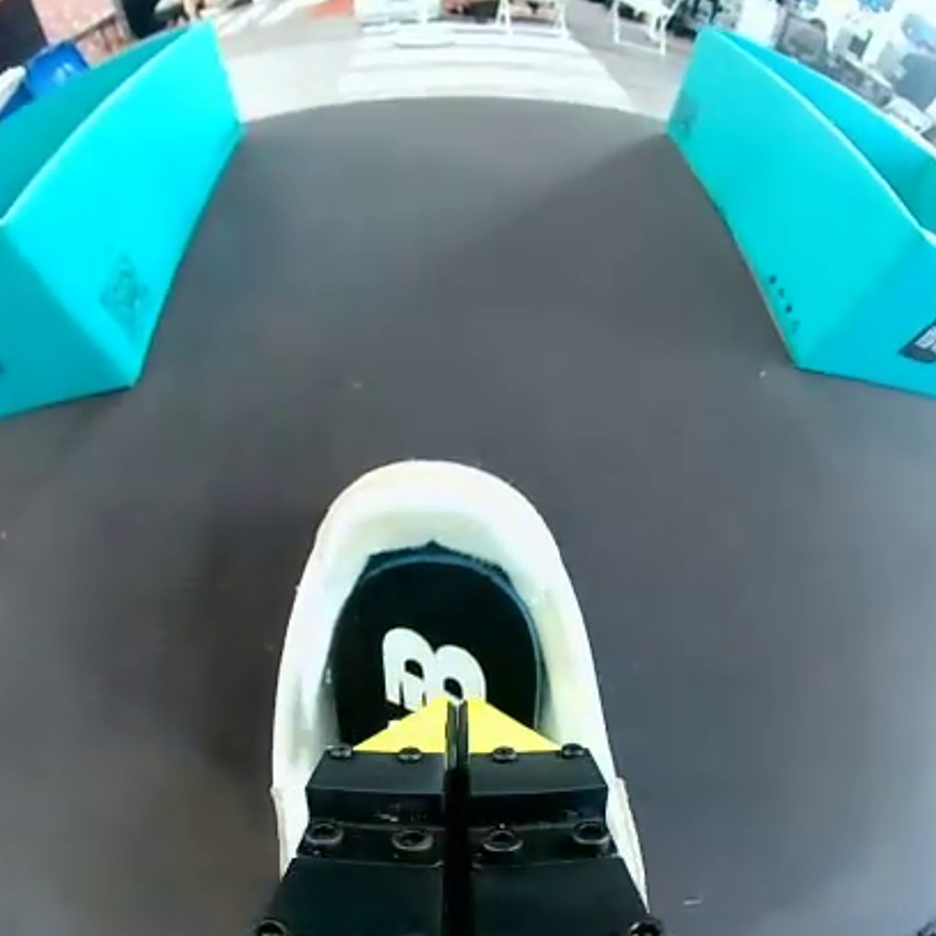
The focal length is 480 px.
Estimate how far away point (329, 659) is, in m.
0.117
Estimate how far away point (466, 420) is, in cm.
22.9
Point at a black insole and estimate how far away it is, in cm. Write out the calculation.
Pixel: (423, 602)
Opposite edges: (330, 650), (534, 631)
Span in pixels = sqrt((534 - 330)^2 + (650 - 631)^2) = 205 px
Physical span: about 5.2 cm
Distance from the camera = focal length * physical span / span in pixels = 480 * 5.2 / 205 = 12.2 cm
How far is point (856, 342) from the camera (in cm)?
21.2
